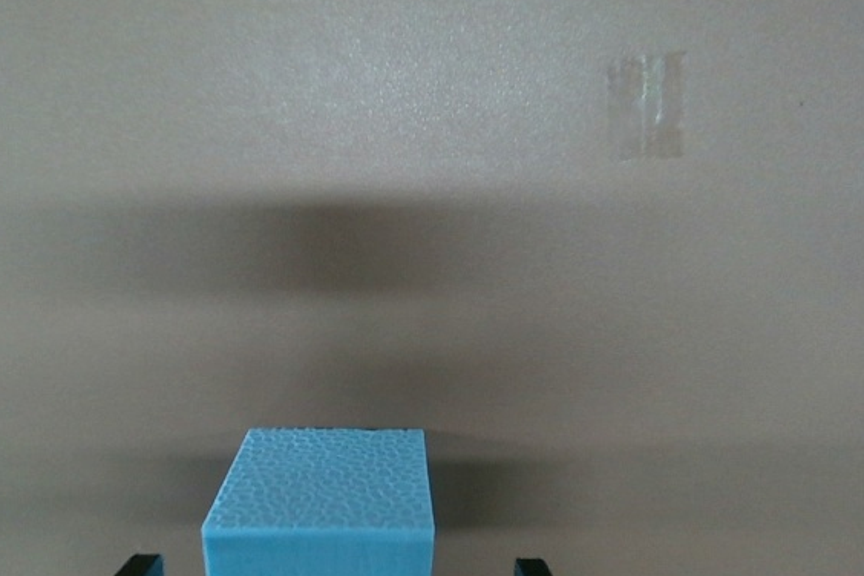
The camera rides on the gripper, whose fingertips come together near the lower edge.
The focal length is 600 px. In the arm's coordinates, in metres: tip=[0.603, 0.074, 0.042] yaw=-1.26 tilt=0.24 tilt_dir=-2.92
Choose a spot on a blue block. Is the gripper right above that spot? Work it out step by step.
Blue block: at (317, 526)
Spot straight below the gripper: (341, 569)
Error right in the image ≈ -0.005 m
Error up in the image ≈ 0.017 m
Image right, in the arm's axes = (cos(yaw), sin(yaw)) = (cos(-1.26), sin(-1.26)) = (0.306, -0.952)
Image up, in the arm's axes = (-sin(yaw), cos(yaw)) = (0.952, 0.306)
Move = error right × image right + error up × image up = -0.005 × (0.306, -0.952) + 0.017 × (0.952, 0.306) = (0.015, 0.010) m
New position = tip + move = (0.603, 0.074) + (0.015, 0.010) = (0.618, 0.084) m
Distance to move = √(0.015² + 0.010²) = 0.018 m
Lined up (within 0.02 m)? 0.018 < 0.02, so yes
